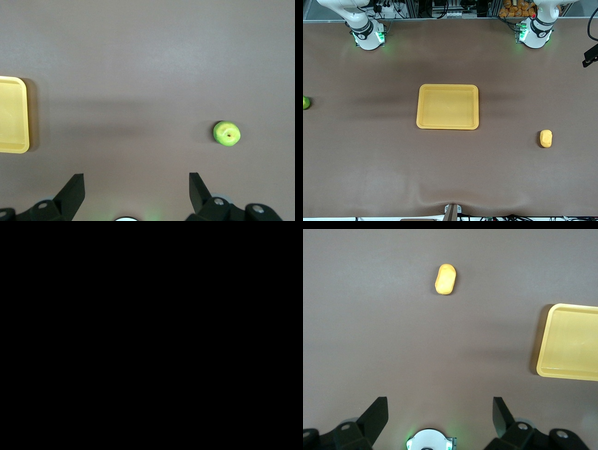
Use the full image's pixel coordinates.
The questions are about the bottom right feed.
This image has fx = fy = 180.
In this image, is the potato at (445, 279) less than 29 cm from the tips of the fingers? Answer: nope
